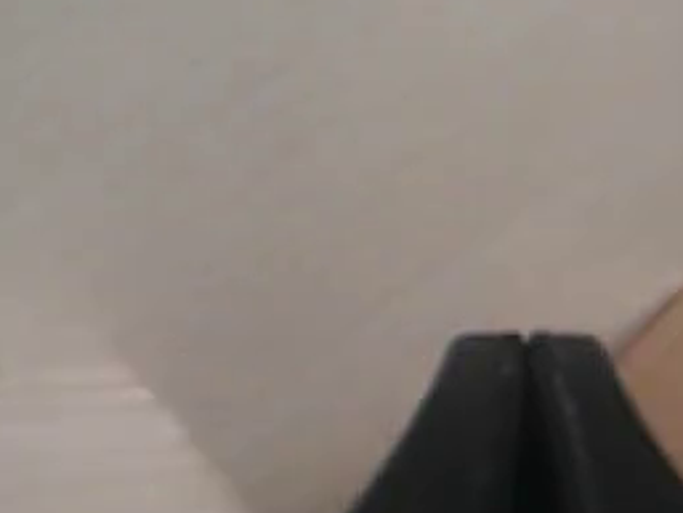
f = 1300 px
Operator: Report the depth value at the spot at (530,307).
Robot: Approximately 0.157 metres.
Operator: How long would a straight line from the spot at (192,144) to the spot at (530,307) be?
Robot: Approximately 0.047 metres.
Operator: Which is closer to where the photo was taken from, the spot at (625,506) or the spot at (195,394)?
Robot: The spot at (625,506).
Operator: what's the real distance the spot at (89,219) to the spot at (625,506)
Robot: Approximately 0.065 metres.
